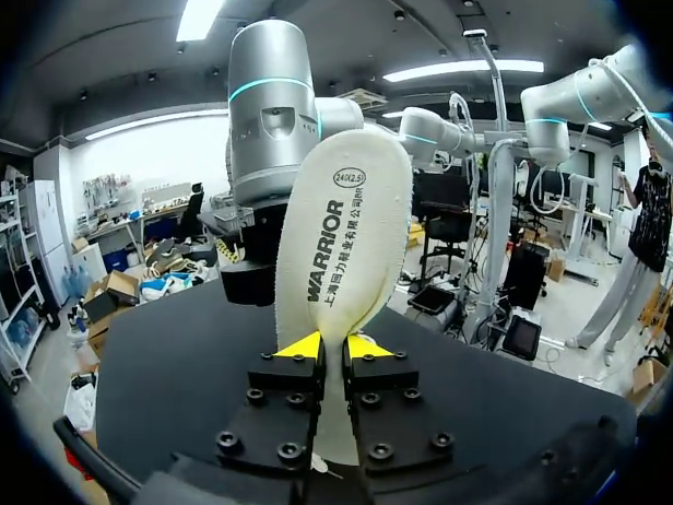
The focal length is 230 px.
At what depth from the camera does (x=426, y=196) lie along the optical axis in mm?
1672

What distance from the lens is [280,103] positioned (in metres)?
0.179

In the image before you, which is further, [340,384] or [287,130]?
[287,130]

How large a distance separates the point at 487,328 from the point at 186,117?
211.77 inches

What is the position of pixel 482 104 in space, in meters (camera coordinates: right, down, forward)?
(3.247, -3.277, 3.574)

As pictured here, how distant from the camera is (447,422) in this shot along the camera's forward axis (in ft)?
0.747

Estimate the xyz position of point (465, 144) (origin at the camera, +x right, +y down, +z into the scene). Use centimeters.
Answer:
(52.7, -43.6, 75.9)

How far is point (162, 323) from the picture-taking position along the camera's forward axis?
17.85 inches

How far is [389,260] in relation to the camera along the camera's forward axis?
0.107 meters

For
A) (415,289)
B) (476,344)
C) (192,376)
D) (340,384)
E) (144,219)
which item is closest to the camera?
(340,384)

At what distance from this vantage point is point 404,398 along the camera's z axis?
6.4 cm

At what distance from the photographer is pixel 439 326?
1.086m

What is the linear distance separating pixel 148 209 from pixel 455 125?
4638 mm

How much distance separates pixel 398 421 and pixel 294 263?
8.9cm

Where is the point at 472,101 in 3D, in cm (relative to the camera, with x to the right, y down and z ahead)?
(308.8, -341.8, 371.8)

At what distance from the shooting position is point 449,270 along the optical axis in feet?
6.994

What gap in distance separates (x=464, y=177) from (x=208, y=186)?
4377mm

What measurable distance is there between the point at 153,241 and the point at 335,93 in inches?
197.98

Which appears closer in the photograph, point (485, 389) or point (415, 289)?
point (485, 389)

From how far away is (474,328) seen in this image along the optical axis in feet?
3.445

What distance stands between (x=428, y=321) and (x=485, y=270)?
40.0cm

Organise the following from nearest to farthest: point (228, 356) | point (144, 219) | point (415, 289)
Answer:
point (228, 356) → point (415, 289) → point (144, 219)

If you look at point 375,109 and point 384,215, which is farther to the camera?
point 375,109
